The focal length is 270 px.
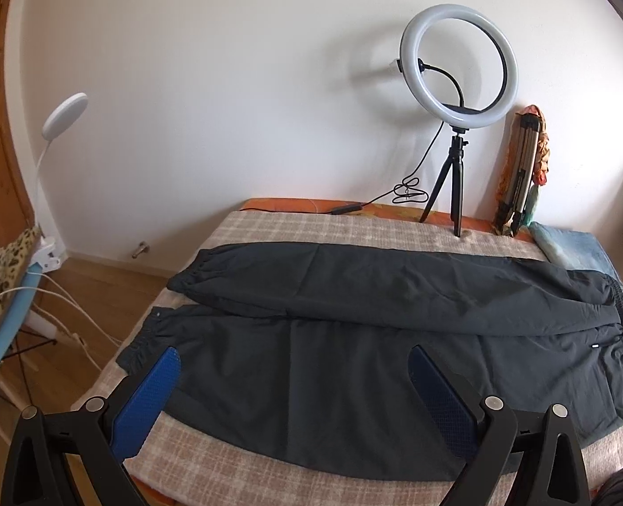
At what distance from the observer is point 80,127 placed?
638 mm

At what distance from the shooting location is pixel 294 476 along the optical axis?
181 millimetres

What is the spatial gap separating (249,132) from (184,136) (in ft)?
0.643

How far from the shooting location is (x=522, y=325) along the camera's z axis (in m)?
0.295

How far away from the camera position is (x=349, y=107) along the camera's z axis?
1.749 feet

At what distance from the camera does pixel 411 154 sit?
0.563 m

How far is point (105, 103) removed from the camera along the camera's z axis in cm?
58.5

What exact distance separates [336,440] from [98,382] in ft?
1.010

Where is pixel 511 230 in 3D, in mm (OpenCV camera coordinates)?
(464, -58, 506)

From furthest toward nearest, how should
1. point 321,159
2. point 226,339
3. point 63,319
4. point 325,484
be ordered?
point 63,319, point 321,159, point 226,339, point 325,484

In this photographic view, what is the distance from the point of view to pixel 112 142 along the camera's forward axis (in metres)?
0.665

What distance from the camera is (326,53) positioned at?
0.471m

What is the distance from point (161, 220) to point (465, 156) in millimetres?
910

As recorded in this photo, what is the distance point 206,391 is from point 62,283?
128.6 cm

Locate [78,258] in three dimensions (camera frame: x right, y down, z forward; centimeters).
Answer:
(-124.0, 1.2, 106.6)

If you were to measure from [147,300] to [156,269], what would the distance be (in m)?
0.145

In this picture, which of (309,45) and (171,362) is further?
(309,45)

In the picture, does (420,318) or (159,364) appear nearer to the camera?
(159,364)

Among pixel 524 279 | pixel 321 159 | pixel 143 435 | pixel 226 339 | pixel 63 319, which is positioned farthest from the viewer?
pixel 63 319

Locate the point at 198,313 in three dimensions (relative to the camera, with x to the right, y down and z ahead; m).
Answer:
(-0.150, 0.080, 0.333)

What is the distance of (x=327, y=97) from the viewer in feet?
1.734

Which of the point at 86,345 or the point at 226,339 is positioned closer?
the point at 226,339

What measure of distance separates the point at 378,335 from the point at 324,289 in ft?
0.341
